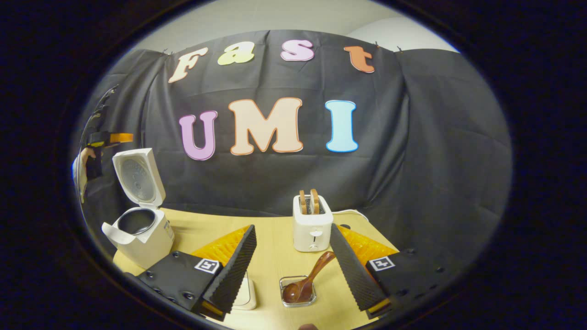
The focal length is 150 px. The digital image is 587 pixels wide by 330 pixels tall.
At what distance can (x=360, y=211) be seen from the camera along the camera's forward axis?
2.586 feet

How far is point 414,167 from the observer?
2.147ft

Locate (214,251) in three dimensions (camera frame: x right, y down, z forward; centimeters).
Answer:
(-6.0, 7.1, 8.3)

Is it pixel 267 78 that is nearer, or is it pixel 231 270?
pixel 231 270

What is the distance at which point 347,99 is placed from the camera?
0.709m

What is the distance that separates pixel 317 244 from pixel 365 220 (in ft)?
1.130

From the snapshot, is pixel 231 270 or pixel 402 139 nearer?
pixel 231 270

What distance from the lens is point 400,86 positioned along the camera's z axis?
656mm

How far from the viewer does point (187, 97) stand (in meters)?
0.596

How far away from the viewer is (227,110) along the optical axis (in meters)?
0.662

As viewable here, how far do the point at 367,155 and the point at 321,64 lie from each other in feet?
2.204

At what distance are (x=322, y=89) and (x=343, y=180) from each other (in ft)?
1.910

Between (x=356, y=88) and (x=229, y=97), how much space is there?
2.373 feet

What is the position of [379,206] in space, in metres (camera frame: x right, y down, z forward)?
(0.535, 0.270, 0.778)

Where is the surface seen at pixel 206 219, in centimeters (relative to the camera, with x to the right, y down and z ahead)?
(-44.0, 28.8, 60.4)

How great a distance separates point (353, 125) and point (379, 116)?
7.86 inches

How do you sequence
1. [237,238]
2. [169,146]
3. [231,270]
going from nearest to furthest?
[231,270] → [237,238] → [169,146]

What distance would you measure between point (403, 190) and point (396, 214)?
186 mm

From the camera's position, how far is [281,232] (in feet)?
1.891

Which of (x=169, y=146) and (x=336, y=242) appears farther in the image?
(x=169, y=146)

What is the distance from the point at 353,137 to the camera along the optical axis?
738 mm

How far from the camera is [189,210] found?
74.7 cm

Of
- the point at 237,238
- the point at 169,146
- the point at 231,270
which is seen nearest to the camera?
the point at 231,270
